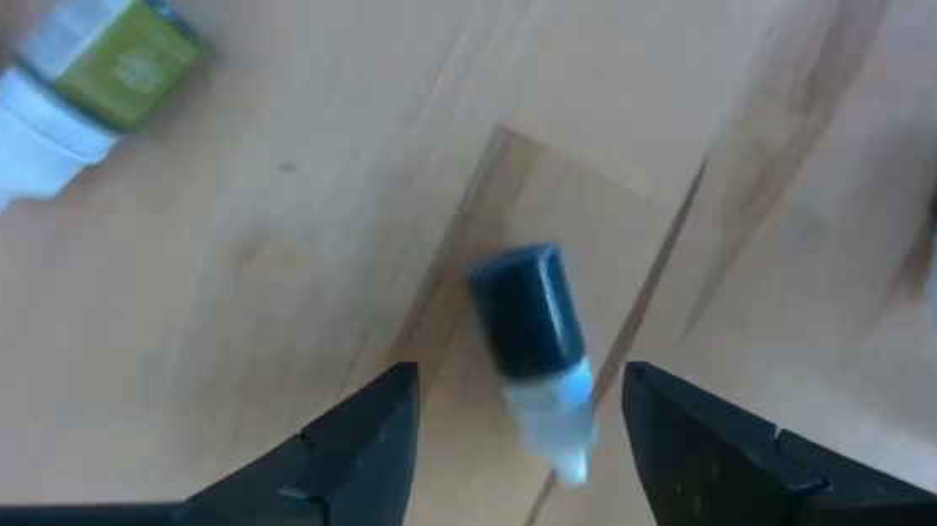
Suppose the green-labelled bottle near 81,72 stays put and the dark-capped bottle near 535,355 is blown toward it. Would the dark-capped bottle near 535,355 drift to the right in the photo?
No
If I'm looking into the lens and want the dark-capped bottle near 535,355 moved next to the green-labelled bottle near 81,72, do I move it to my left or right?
Right
